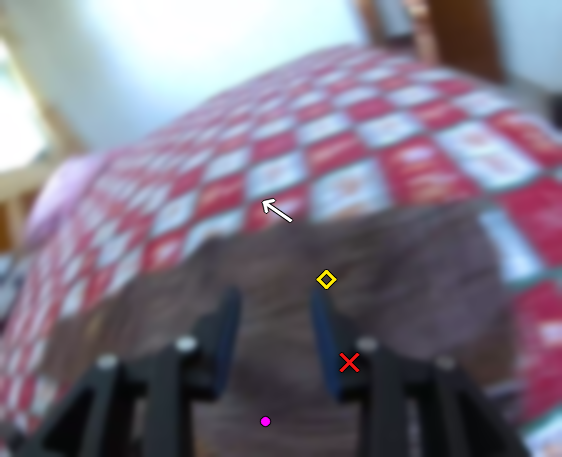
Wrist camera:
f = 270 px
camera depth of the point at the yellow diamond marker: 9 inches.
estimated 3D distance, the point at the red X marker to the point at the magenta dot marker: 6 inches.
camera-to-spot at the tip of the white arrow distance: 14 inches.
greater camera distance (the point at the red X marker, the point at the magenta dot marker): The point at the magenta dot marker.
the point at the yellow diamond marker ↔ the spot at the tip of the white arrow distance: 7 inches.
